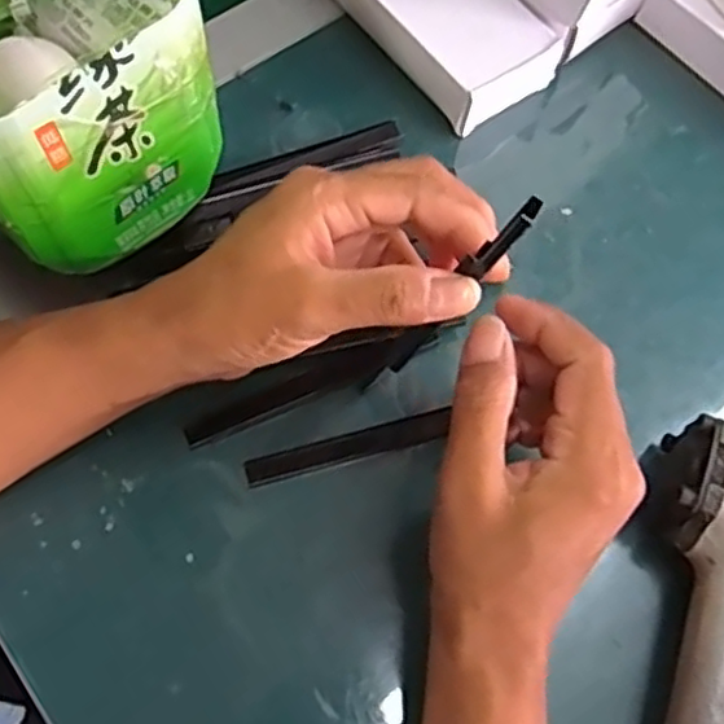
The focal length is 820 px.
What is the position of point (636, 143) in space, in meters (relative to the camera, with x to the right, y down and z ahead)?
(0.144, -0.115, 0.433)

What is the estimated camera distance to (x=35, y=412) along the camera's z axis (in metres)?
0.30

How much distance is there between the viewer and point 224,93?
0.42m

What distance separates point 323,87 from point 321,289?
0.645 feet

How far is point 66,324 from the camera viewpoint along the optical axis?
0.30m

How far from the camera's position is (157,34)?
0.27 metres

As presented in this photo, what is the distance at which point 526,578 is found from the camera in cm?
27.1

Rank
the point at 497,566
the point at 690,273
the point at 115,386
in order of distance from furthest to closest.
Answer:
1. the point at 690,273
2. the point at 115,386
3. the point at 497,566

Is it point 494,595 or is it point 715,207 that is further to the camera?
point 715,207

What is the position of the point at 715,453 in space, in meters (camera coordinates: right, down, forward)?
(0.135, 0.035, 0.323)

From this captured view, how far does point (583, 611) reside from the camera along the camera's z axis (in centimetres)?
35.7

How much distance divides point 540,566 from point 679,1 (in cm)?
32.4

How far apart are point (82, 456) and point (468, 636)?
177mm

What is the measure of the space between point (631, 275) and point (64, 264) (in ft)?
0.86

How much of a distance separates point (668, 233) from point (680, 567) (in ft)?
0.54

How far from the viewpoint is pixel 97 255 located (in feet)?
1.07

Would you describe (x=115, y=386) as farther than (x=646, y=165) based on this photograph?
No

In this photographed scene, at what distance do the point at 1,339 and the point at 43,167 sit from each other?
2.60 inches

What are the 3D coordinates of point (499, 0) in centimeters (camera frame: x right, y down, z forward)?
(7.0, -18.7, 41.9)

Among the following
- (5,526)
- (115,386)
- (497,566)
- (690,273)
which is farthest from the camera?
(690,273)

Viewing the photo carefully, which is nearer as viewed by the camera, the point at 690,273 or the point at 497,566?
the point at 497,566

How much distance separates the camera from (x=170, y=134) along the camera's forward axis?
1.007 ft

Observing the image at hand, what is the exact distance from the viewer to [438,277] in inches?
10.73
